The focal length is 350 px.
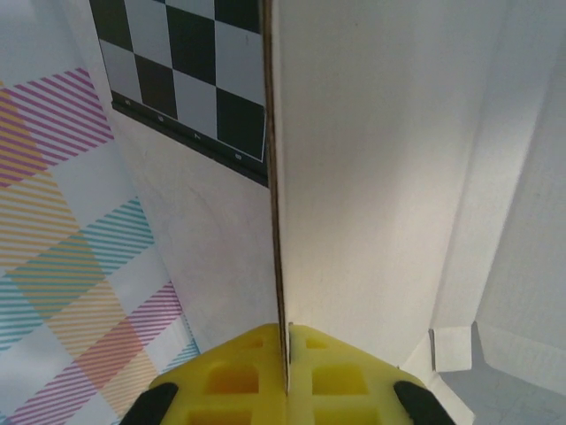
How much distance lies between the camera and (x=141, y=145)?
390 millimetres

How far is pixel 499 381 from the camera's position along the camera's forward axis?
0.912ft

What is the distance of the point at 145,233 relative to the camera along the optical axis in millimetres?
515

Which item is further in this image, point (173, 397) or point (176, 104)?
point (176, 104)

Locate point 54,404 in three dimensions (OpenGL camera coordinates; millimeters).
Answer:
(-310, -262, -475)

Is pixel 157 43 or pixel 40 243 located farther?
pixel 40 243

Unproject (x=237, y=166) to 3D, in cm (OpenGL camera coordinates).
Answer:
(-3.0, 3.4, -25.6)

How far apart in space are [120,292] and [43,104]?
277mm

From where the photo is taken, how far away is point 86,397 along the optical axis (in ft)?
1.695

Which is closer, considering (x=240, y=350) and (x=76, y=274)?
(x=240, y=350)

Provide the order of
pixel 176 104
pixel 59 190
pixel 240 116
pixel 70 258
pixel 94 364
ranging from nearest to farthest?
pixel 240 116
pixel 176 104
pixel 59 190
pixel 70 258
pixel 94 364

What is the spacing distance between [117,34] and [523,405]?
0.427 metres

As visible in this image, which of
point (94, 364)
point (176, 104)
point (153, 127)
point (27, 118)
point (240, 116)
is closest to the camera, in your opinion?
point (240, 116)

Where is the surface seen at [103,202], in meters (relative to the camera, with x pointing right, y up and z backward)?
(-0.225, 0.015, -0.445)

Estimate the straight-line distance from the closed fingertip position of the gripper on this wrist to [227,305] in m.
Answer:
0.417

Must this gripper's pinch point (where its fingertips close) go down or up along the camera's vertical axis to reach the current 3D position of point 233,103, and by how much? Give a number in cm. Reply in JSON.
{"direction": "up", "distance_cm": 10.6}

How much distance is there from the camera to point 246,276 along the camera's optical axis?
417mm

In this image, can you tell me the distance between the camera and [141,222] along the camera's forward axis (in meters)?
0.503

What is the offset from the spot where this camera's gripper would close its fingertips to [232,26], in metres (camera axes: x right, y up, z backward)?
(-0.028, 0.140, -0.101)

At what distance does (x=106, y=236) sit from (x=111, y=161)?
0.103 meters

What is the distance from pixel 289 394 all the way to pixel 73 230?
445 millimetres

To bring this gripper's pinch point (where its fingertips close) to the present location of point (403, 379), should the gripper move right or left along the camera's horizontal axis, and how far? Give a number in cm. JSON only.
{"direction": "right", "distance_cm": 2.2}

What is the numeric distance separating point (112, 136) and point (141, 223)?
0.440 feet

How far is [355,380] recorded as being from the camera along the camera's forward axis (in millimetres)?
69

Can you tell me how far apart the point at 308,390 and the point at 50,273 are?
1.493 ft

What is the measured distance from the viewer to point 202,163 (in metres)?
0.346

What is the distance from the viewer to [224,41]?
0.202 m
